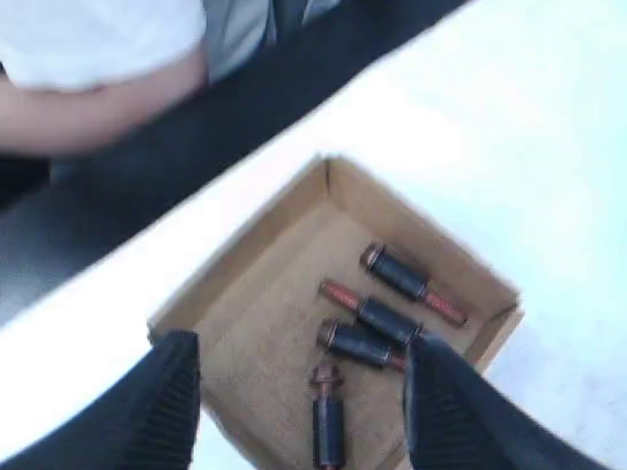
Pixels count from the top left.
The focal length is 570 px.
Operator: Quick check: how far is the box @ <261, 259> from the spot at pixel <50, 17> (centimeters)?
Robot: ~21.5 centimetres.
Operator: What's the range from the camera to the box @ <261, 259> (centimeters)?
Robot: ~38.6 centimetres.
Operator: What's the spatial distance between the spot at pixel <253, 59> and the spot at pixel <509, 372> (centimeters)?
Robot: ~30.6 centimetres.
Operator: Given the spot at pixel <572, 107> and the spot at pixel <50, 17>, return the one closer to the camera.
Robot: The spot at pixel <50, 17>.
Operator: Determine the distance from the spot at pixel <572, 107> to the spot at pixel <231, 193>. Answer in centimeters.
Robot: ~27.2 centimetres.
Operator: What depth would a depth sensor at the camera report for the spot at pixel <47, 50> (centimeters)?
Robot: ~39.7 centimetres.
